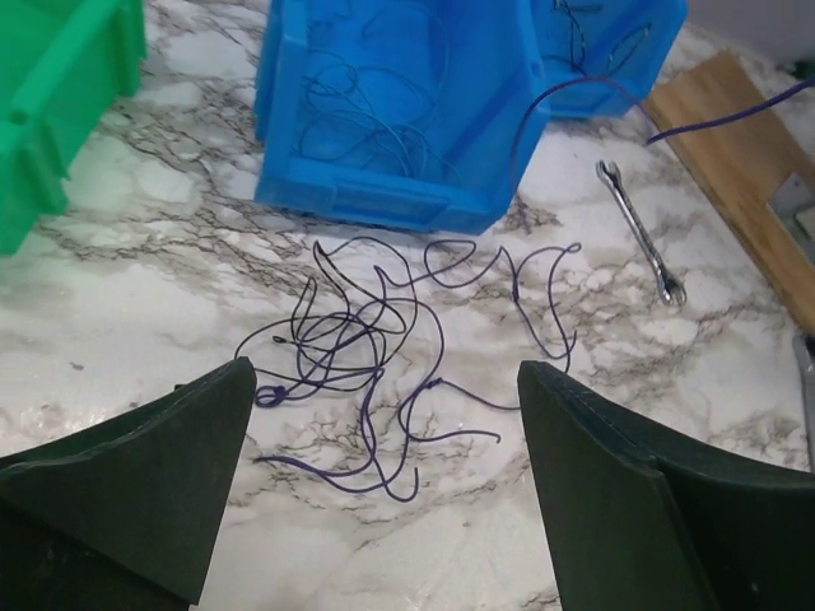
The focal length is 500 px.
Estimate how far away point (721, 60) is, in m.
0.61
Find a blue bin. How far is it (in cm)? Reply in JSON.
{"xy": [391, 102], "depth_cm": 37.7}
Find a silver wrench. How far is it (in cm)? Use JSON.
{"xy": [671, 292], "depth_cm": 44.8}
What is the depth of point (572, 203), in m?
0.43
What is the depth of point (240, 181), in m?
0.31
